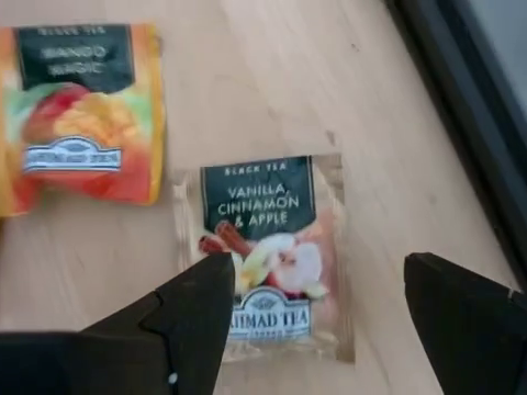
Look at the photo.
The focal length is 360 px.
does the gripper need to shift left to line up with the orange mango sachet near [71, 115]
yes
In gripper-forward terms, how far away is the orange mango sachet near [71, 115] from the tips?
About 0.047 m.
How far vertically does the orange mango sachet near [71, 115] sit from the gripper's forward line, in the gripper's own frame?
It's 0.038 m up.
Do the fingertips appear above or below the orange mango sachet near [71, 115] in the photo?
In the photo, the fingertips are below the orange mango sachet near [71, 115].
